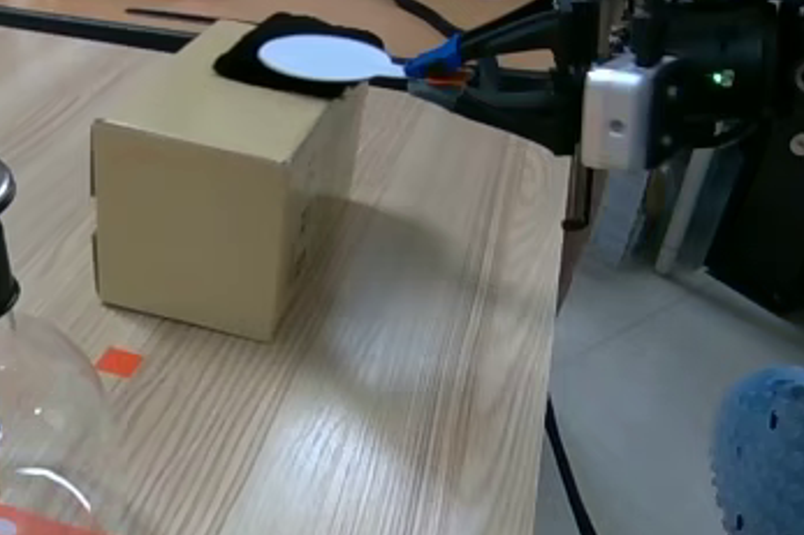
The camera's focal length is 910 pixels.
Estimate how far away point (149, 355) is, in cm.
45.9
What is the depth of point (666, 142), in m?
0.43
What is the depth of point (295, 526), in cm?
37.7
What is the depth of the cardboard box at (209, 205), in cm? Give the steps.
Real size ~ 12.4 cm
Endpoints: (182, 321), (238, 85)
Size in the image = sqrt((238 - 182)**2 + (321 - 85)**2) = 243 px
Distance from the camera = focal length * real size / size in the image = 910 * 12.4 / 243 = 46.4 cm
